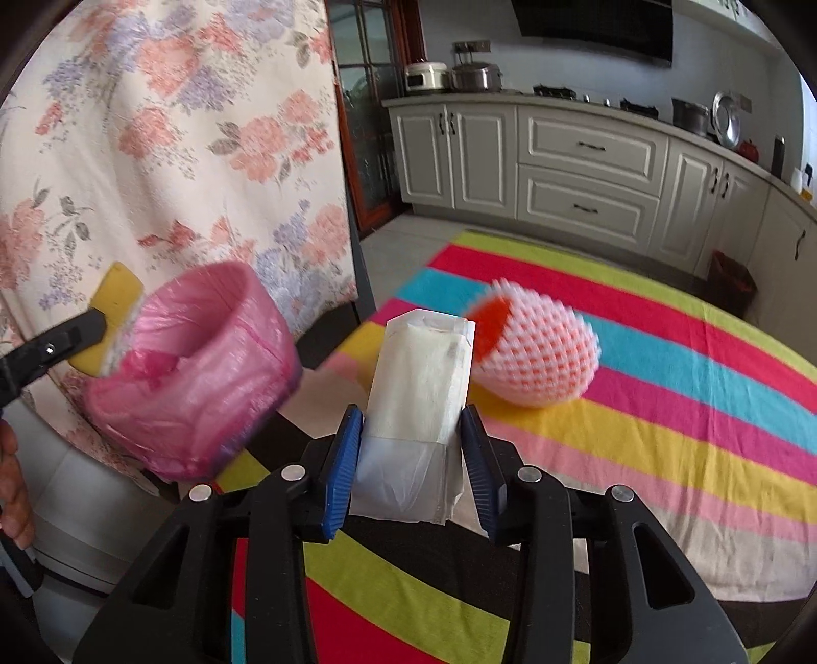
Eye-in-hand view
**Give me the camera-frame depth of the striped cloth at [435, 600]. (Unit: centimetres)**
It's roughly 13.9 centimetres from the lens.

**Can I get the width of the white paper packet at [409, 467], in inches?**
Maybe 1.4 inches.

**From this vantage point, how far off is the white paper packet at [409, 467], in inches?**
Roughly 4.1 inches from the viewpoint.

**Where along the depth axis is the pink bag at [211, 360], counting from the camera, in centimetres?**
Its depth is about 20.3 centimetres.

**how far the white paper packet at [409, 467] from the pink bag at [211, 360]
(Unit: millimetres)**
It's about 181 millimetres.

